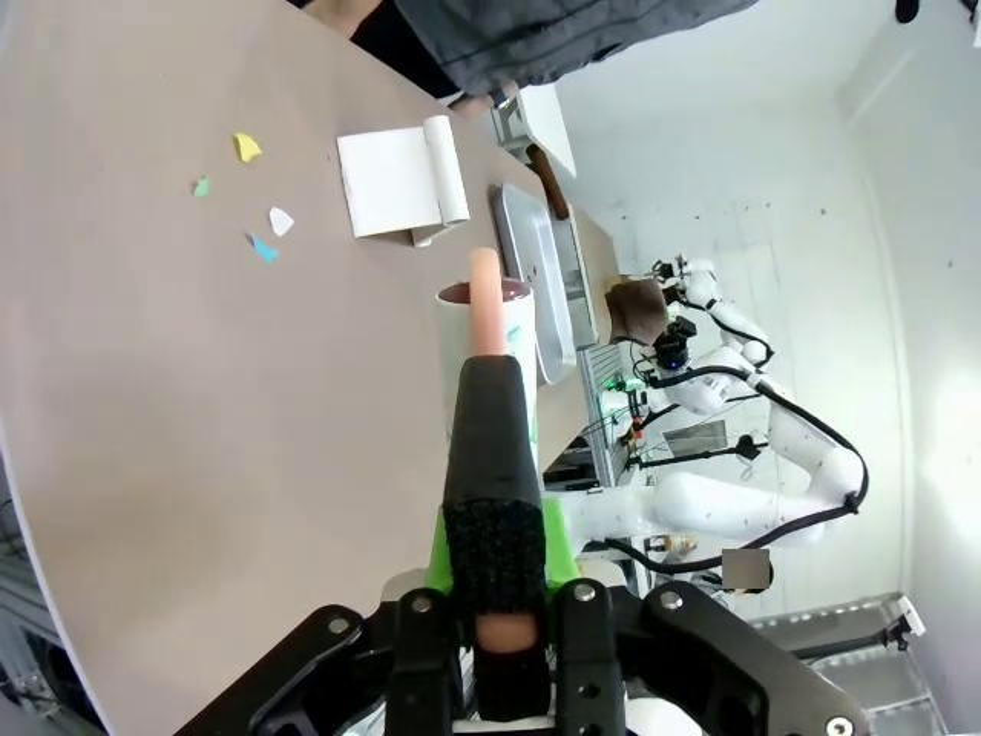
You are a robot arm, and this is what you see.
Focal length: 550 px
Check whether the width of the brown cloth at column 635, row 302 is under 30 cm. Yep
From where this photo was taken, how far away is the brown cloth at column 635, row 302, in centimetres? Roughly 109.0 cm from the viewpoint.
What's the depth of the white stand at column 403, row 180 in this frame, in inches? Around 19.7 in.
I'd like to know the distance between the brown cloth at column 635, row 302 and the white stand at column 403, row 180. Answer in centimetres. Roughly 69.4 cm in a straight line.
